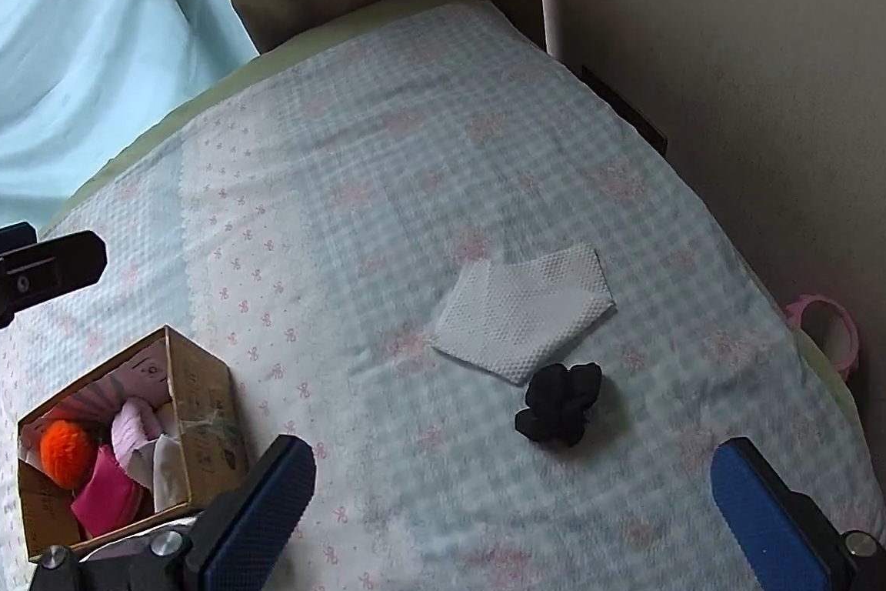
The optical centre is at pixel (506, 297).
[request] Please state where the black scrunchie is relative to the camera as three numbers (x, y, z) in centimeters, using axes x right, y down, z forward.
[reply] 3.6, 6.7, 32.7
